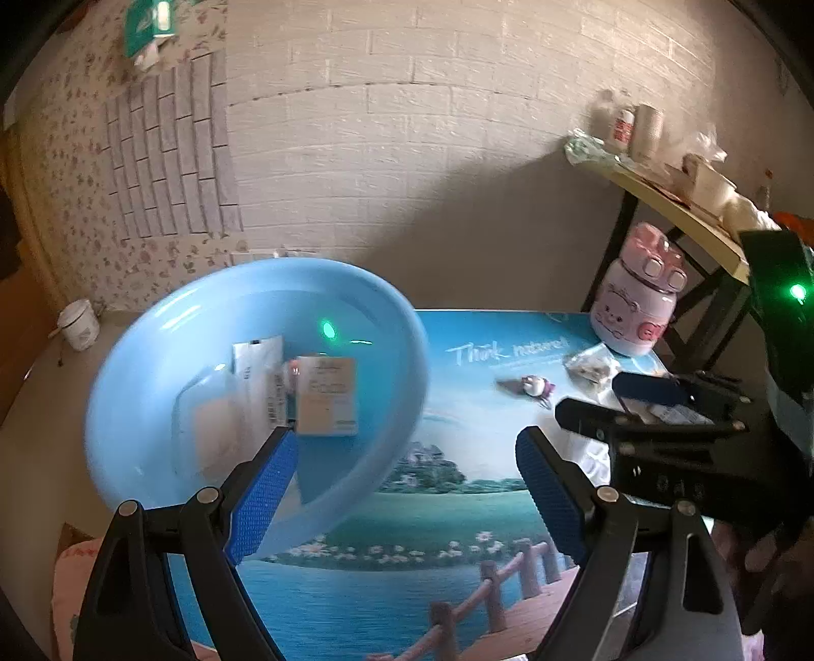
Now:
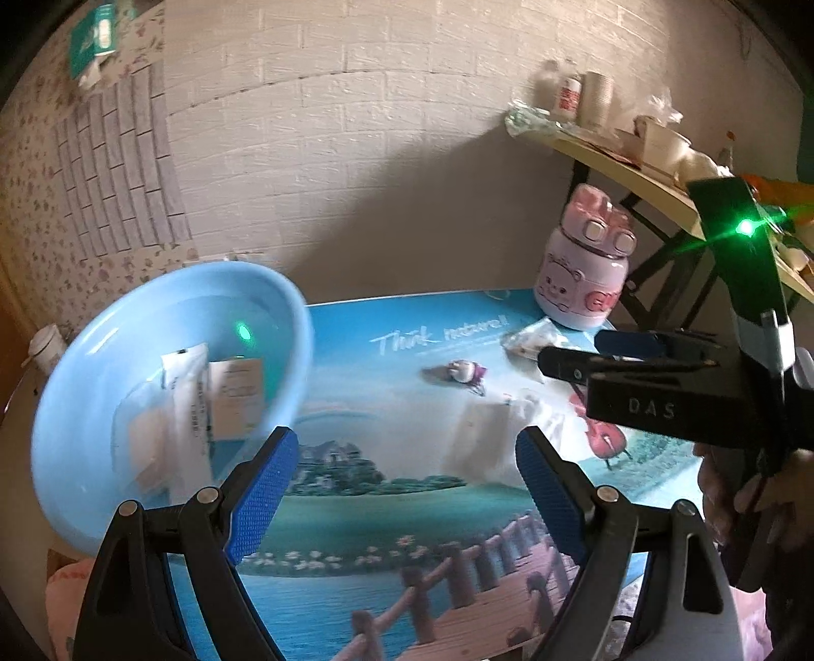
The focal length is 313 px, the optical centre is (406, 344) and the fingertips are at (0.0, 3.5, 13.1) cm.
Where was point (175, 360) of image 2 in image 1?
[247, 350]
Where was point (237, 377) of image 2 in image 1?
[328, 374]
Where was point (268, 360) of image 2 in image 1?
[361, 360]
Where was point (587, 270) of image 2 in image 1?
[642, 302]
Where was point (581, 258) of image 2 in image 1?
[638, 291]
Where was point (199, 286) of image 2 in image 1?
[282, 280]
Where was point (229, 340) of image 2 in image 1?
[308, 336]
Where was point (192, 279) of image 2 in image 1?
[274, 272]
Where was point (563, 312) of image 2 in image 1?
[617, 339]
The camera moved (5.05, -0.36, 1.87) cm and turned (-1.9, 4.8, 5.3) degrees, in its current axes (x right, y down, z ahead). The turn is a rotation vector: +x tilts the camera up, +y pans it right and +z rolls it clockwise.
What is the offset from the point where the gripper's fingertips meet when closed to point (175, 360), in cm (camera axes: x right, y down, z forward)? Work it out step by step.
In image 1: (247, 350)
Lens distortion: too large to triangulate
Depth ≈ 24.9 cm
Right of the camera ≈ -23.1 cm
Down from the camera ≈ 1.6 cm
From the fingertips = (right, down, depth) − fingertips = (-23.1, 1.6, 24.9) − (0.0, 3.5, 13.1) = (-23.1, -1.9, 11.8) cm
Is that point where the fingertips would close? no
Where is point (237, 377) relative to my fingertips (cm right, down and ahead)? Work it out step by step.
In image 1: (328, 374)
Lens distortion: too large to triangulate
Depth ≈ 21.0 cm
Right of the camera ≈ -12.7 cm
Down from the camera ≈ 2.5 cm
From the fingertips = (right, down, depth) − fingertips = (-12.7, 2.5, 21.0) − (0.0, 3.5, 13.1) = (-12.7, -1.0, 7.9) cm
Is that point where the fingertips would close? no
